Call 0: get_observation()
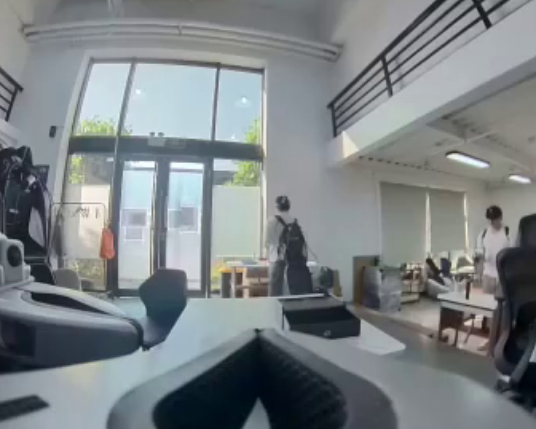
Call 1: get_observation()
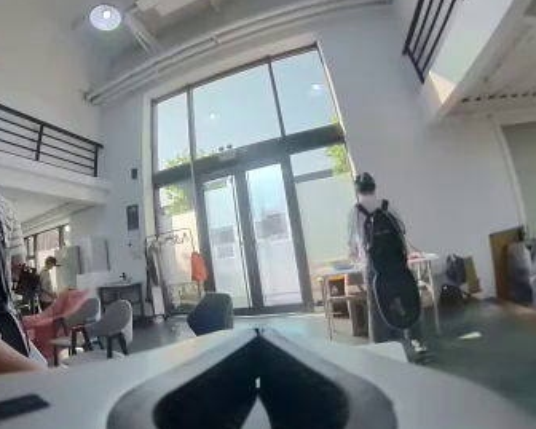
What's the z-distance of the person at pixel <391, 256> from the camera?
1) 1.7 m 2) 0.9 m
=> 1
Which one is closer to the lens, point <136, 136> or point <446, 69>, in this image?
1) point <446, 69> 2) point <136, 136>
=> 1
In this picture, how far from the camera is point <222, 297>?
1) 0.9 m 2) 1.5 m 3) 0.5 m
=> 2
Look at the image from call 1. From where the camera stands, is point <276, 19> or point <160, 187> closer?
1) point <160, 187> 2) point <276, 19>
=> 2
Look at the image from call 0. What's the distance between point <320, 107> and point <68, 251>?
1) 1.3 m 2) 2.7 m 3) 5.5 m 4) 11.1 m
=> 3
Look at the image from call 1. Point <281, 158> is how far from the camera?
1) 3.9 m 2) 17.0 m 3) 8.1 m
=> 1
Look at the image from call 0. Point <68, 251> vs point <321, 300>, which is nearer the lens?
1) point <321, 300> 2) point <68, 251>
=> 1
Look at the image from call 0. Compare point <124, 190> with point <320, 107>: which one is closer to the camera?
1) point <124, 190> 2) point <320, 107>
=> 1
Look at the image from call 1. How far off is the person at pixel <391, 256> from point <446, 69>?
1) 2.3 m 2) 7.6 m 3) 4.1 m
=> 1
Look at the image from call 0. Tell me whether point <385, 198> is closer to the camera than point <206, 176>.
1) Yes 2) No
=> 2
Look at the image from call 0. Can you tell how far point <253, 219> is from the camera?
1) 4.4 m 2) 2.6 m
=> 1
